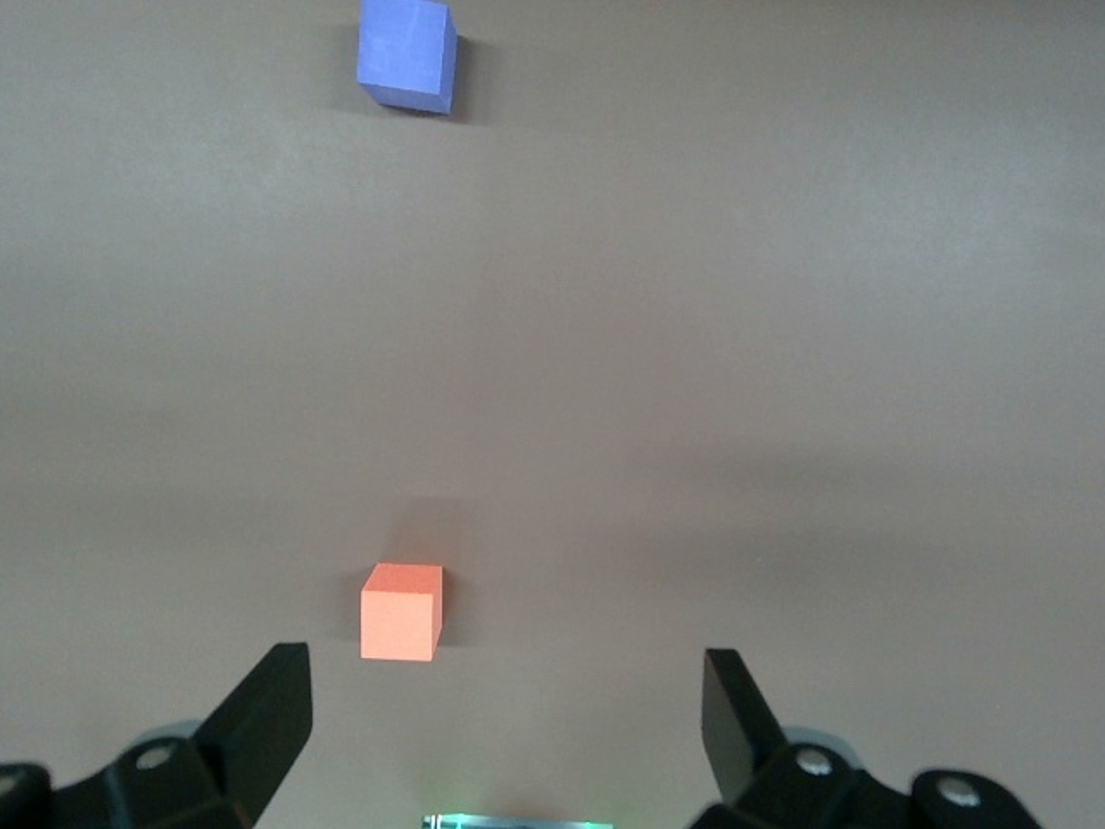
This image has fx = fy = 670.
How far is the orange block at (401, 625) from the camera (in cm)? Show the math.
True size ≈ 8.3 cm
Endpoints: (401, 563), (401, 660)
Apparent size = 660 - 563 = 97 px
Distance = focal length · true size / apparent size = 670 · 8.3 / 97 = 57.3 cm
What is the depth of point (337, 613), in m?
0.621
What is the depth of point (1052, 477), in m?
0.614
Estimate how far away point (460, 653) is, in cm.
63.3
